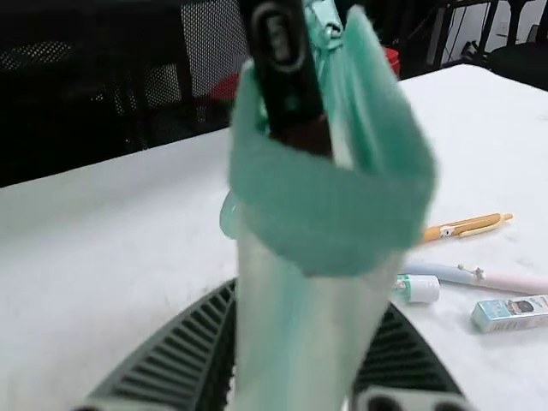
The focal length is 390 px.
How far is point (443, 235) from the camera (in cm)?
33.3
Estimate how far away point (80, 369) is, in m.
0.252
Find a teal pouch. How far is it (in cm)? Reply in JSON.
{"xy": [335, 214], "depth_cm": 7.0}
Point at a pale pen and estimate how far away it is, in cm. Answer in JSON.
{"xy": [488, 278], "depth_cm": 29.6}
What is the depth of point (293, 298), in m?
0.081
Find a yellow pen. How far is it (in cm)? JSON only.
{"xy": [467, 225], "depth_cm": 33.5}
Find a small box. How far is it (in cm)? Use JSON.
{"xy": [512, 312], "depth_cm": 26.4}
